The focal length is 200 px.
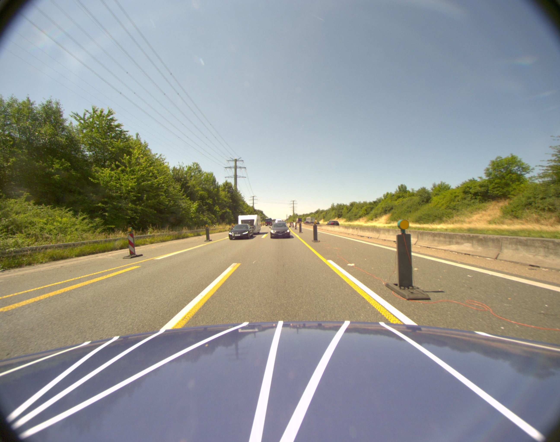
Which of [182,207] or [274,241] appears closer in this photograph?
[274,241]

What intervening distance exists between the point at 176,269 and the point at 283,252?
16.6ft

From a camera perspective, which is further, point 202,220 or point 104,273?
point 202,220

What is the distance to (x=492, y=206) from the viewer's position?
29809 millimetres

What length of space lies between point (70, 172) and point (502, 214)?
47.8 m

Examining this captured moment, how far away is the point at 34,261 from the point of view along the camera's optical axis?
8.85 meters

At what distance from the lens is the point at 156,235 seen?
57.3ft

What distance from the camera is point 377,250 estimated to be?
33.0 ft

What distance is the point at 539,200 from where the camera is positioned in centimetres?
2326

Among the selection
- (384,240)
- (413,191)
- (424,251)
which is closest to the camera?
(424,251)

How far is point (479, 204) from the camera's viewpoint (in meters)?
31.8

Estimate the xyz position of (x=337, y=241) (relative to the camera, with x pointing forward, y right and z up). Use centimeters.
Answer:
(1473, 425, -138)

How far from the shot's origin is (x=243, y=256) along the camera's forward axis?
31.3 feet

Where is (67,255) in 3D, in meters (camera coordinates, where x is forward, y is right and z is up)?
(10.21, -11.09, -1.66)

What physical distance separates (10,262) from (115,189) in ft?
45.8

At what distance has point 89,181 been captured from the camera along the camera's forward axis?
18.6m

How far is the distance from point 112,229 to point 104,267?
1253 centimetres

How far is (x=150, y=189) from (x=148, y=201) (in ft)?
6.70

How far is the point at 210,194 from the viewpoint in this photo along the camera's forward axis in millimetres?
50595

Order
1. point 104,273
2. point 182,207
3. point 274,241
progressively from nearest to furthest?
point 104,273, point 274,241, point 182,207

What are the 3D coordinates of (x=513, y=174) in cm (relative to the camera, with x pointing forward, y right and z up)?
(2975, 3518, 740)

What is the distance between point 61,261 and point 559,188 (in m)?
43.9

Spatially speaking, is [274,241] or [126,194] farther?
[126,194]
